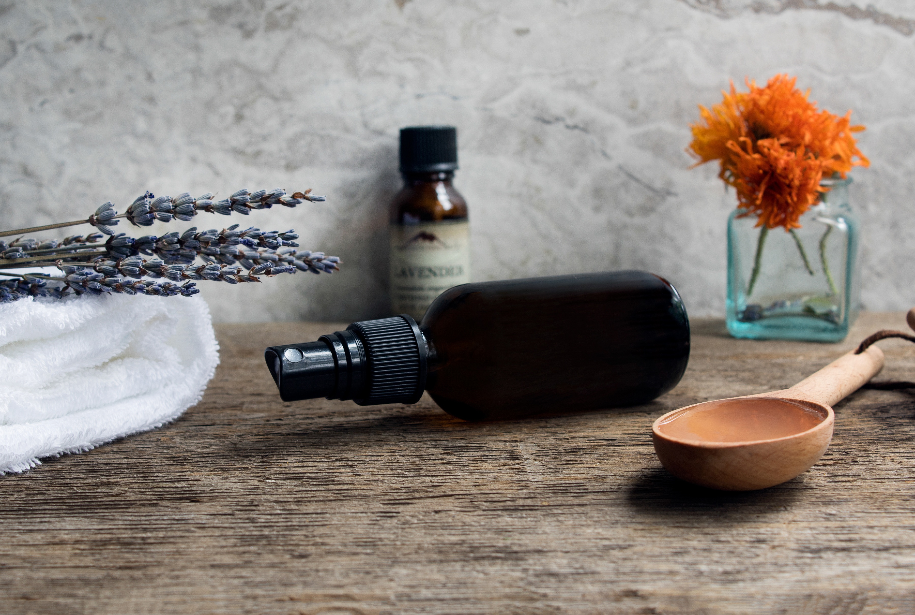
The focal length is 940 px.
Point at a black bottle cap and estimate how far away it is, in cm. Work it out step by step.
Position in the image: (354, 363)
Opposite edges: (270, 372), (425, 356)
Apparent size = sqrt((425 - 270)^2 + (372 - 356)^2) = 156 px
Actual size ≈ 4.3 cm
Depth = focal length * actual size / apparent size = 940 * 4.3 / 156 = 25.9 cm
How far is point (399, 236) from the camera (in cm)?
39.5
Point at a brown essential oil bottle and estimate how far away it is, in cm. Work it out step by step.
Position in the image: (506, 348)
Opposite edges: (272, 373), (685, 330)
Apparent size = sqrt((685 - 272)^2 + (373 - 330)^2) = 415 px
Actual size ≈ 11.9 cm
Depth = focal length * actual size / apparent size = 940 * 11.9 / 415 = 27.0 cm
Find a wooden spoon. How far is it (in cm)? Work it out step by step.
Position in the image: (768, 448)
Opposite edges: (668, 469), (882, 368)
Apparent size = sqrt((882 - 668)^2 + (469 - 368)^2) = 237 px
Actual size ≈ 5.6 cm
Depth = focal length * actual size / apparent size = 940 * 5.6 / 237 = 22.2 cm
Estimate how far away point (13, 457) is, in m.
0.239
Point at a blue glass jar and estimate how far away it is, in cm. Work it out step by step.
Position in the image: (796, 273)
Opposite edges: (741, 337), (849, 177)
Apparent size = sqrt((849 - 741)^2 + (337 - 177)^2) = 193 px
Actual size ≈ 7.8 cm
Depth = focal length * actual size / apparent size = 940 * 7.8 / 193 = 38.0 cm
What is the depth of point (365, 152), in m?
0.421
